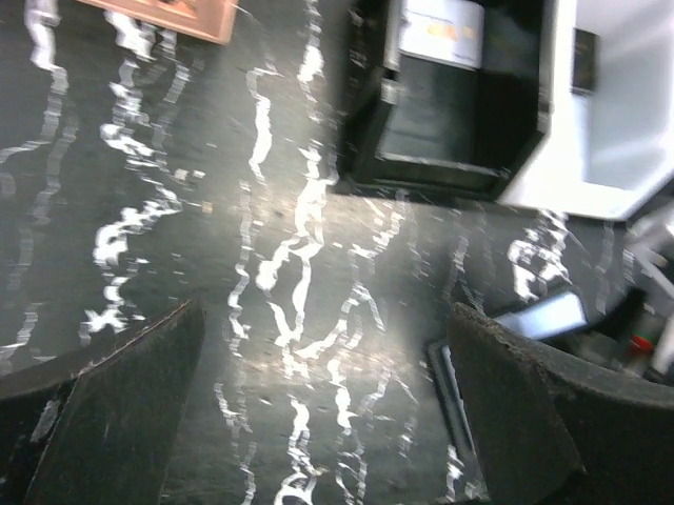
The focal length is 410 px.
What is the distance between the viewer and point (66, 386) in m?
0.071

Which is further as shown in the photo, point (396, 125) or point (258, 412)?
point (396, 125)

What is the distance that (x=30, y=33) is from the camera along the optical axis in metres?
0.262

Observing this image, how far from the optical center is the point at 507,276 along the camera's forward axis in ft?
1.151

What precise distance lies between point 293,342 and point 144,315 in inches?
4.12

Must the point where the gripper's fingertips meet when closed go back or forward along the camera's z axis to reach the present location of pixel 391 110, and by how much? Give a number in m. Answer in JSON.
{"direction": "forward", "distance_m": 0.094}

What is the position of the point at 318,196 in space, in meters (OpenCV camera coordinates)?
(-0.008, -0.044, 0.309)

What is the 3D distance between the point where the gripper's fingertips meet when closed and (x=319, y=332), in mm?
165

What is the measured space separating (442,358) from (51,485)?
29.8 cm

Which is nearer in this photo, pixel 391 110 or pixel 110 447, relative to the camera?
pixel 110 447

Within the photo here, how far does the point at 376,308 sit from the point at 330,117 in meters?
0.150

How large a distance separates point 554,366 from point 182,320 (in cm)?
10.0

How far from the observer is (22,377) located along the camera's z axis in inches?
2.96

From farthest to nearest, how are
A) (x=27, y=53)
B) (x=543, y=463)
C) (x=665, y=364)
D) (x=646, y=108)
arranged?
(x=646, y=108)
(x=27, y=53)
(x=665, y=364)
(x=543, y=463)

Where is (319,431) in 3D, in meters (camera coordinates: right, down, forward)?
(-0.007, 0.133, 0.309)

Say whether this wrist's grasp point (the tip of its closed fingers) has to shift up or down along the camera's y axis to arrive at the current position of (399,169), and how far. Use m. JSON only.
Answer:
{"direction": "up", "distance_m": 0.078}

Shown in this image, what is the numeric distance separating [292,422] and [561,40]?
32.5cm

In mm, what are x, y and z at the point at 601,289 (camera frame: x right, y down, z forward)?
(251, 32, 377)

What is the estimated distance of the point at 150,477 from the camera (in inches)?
4.08

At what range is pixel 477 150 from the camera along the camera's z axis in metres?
0.337

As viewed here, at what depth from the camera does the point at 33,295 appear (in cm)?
26.2

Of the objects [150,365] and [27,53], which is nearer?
[150,365]

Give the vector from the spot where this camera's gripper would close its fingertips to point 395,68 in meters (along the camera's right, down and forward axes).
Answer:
(0.040, -0.128, 0.090)

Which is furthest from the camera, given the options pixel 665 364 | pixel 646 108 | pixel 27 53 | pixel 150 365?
pixel 646 108

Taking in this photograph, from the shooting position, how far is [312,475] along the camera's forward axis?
0.307 meters

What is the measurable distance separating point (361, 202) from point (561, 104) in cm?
15.1

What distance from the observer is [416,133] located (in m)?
0.326
